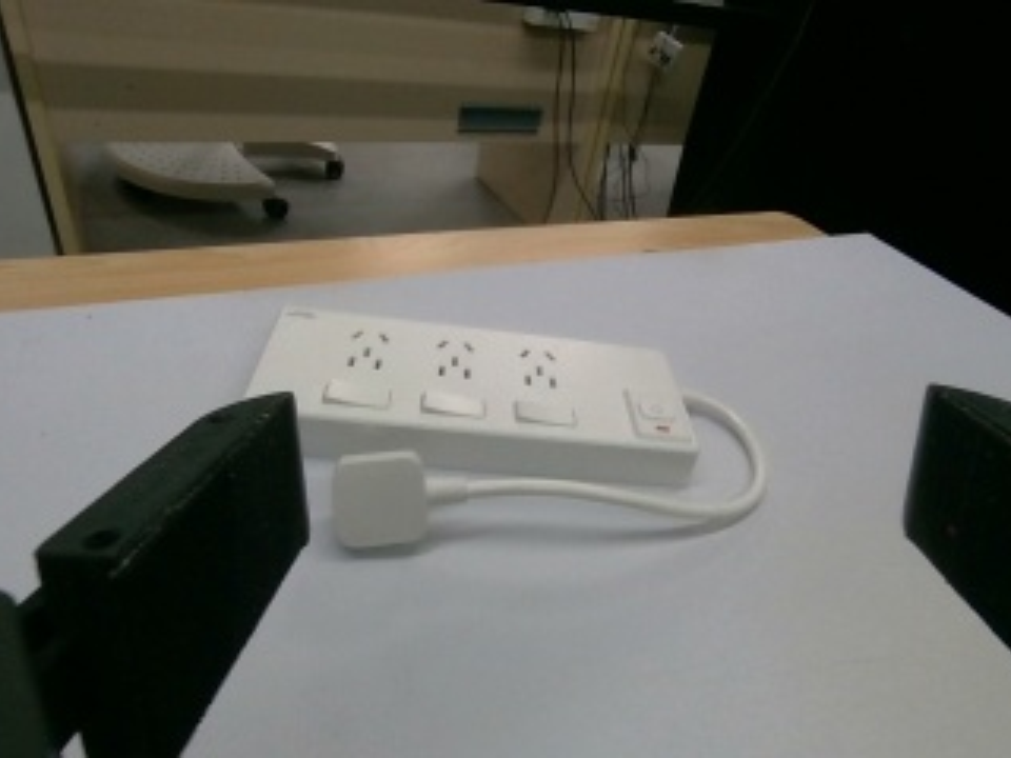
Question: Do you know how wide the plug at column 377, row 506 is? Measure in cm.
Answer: About 3.6 centimetres

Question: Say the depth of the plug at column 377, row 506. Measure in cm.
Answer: About 26.9 centimetres

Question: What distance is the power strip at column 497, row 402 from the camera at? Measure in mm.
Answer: About 329 millimetres

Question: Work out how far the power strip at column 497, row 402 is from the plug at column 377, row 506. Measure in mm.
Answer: About 84 millimetres

